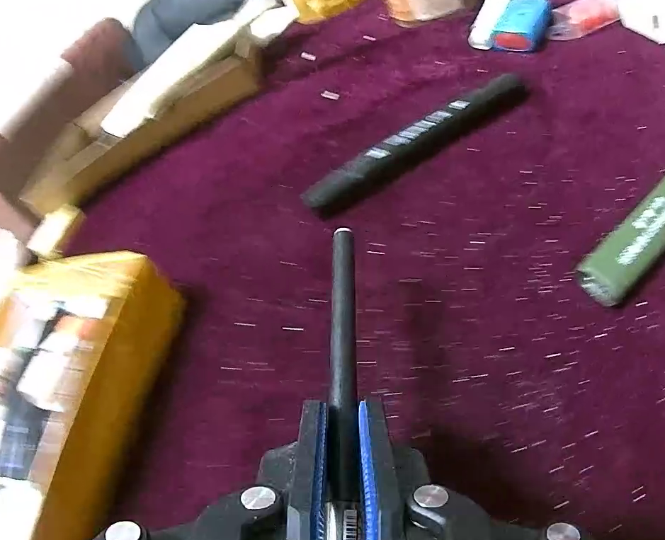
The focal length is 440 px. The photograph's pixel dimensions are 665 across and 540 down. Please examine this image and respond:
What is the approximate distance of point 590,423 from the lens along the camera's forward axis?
12.0cm

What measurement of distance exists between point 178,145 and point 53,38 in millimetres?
1985

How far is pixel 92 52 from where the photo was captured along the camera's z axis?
1370 mm

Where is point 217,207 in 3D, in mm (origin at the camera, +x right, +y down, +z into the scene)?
(-81, -44, 296)

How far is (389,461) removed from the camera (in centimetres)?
8.7

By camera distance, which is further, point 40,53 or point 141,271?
point 40,53

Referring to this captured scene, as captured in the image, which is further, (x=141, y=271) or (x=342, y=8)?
(x=342, y=8)

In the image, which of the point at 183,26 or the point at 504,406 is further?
the point at 183,26

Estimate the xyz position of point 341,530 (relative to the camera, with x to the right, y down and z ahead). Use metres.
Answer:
(0.002, 0.061, 0.089)

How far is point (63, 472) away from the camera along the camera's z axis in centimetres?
16.3

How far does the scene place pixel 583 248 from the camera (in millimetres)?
159

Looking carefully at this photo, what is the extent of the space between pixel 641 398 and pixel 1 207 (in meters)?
1.545

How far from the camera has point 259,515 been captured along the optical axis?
70 mm

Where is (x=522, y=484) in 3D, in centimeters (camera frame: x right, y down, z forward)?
(6.2, 6.9, 11.9)

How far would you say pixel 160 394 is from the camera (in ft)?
0.704

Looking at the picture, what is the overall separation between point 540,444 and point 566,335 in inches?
1.66

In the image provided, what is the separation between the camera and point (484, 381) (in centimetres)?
14.7

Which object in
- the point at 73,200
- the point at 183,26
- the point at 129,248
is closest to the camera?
the point at 129,248

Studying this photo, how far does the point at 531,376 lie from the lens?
14.0 centimetres

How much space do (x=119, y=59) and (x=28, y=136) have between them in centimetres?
57.0

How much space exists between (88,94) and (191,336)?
5.136 ft

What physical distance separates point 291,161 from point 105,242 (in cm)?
19.4

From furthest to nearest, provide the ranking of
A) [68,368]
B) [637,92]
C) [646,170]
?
1. [68,368]
2. [637,92]
3. [646,170]
